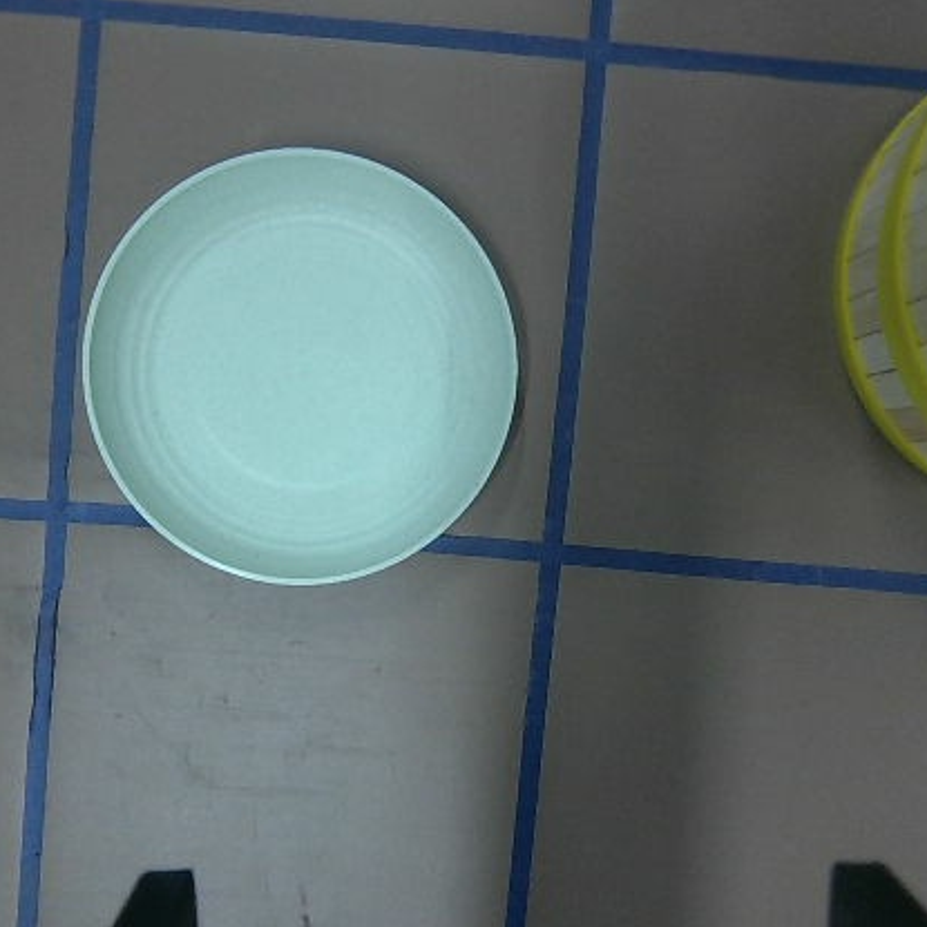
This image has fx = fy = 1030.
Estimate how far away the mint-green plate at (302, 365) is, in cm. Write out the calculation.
Real span ≈ 20.0 cm
Edge pixels: (83, 366), (517, 366)
Span in pixels = 517 − 83 = 434 px
Depth = focal length × real span / span in pixels = 1030 × 20.0 / 434 = 47.5 cm
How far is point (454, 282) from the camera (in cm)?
48.8
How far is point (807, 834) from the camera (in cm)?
51.0
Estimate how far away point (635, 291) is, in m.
0.50
